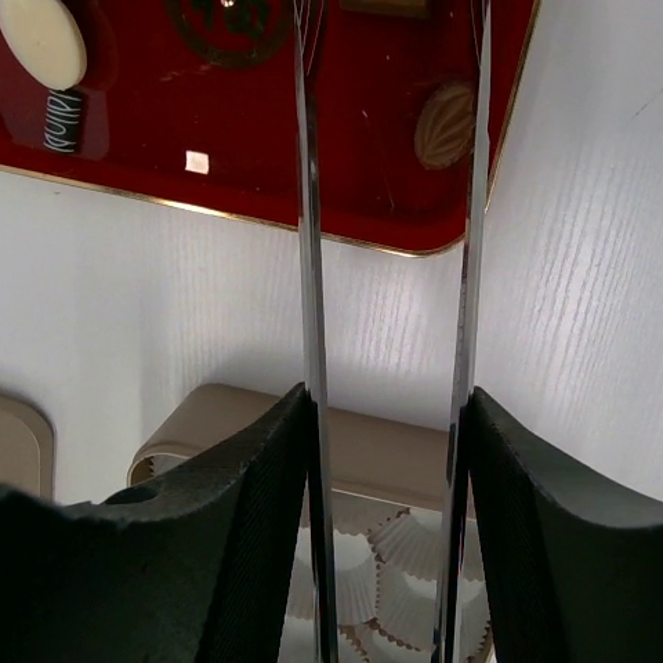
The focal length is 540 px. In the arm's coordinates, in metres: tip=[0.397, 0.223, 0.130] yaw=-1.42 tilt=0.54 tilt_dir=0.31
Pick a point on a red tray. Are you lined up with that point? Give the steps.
Red tray: at (383, 180)
Spot straight below the gripper: (415, 289)
Gap right in the picture ≈ -0.015 m
Gap up in the picture ≈ 0.050 m
Picture right, in the arm's axes = (cos(yaw), sin(yaw)) = (cos(-1.42), sin(-1.42)) = (0.150, -0.989)
Picture up, in the arm's axes = (-sin(yaw), cos(yaw)) = (0.989, 0.150)
Move = gap right × picture right + gap up × picture up = -0.015 × (0.150, -0.989) + 0.050 × (0.989, 0.150) = (0.047, 0.022) m
Target = tip + move = (0.397, 0.223) + (0.047, 0.022) = (0.444, 0.245) m
Length of the move = √(0.047² + 0.022²) = 0.052 m
Lined up (within 0.02 m)? 0.052 ≥ 0.02, so no
